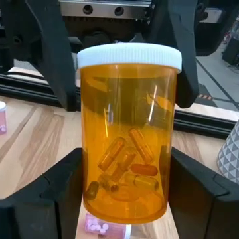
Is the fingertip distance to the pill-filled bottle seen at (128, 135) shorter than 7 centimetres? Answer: Yes.
